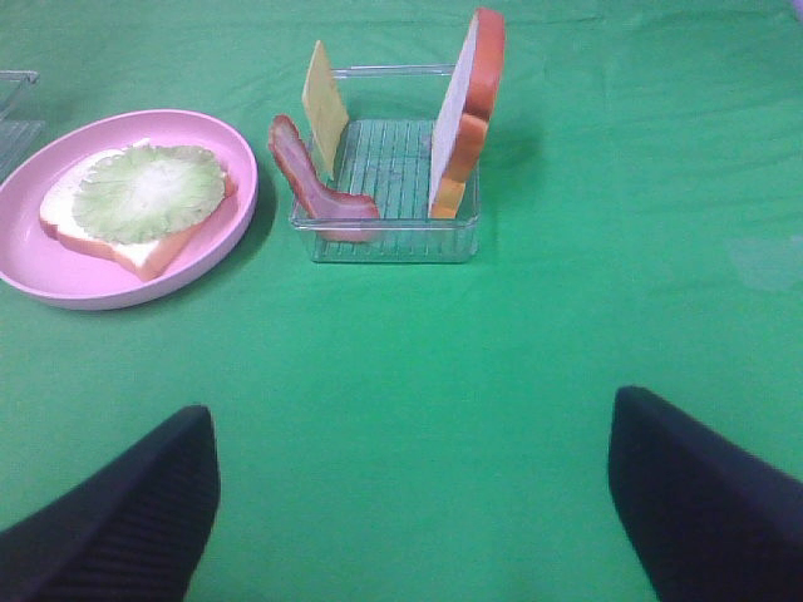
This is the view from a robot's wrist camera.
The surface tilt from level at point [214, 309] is 0 deg.
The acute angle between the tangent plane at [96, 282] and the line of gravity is 87 deg.
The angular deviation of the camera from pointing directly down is 37 deg.
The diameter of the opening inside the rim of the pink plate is 20.1 centimeters.
